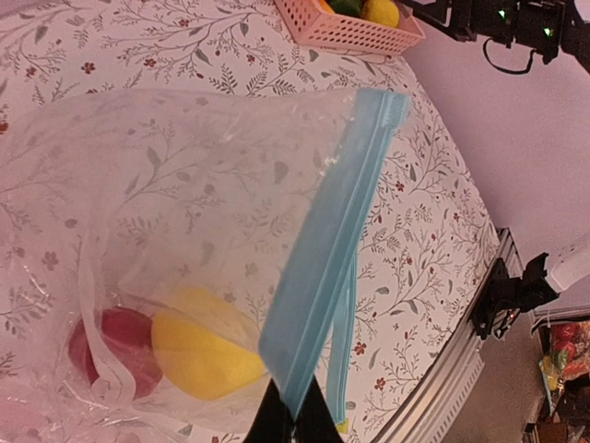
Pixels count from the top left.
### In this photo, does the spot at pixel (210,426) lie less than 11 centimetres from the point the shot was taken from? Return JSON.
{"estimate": false}

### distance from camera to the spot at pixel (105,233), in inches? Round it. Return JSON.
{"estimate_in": 10}

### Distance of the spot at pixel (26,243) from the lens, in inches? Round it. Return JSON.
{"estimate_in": 8}

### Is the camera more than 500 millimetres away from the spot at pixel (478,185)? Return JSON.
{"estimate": true}

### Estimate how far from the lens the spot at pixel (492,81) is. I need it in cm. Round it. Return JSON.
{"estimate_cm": 53}

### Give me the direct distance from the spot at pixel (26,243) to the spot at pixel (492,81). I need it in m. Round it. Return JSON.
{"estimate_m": 0.80}

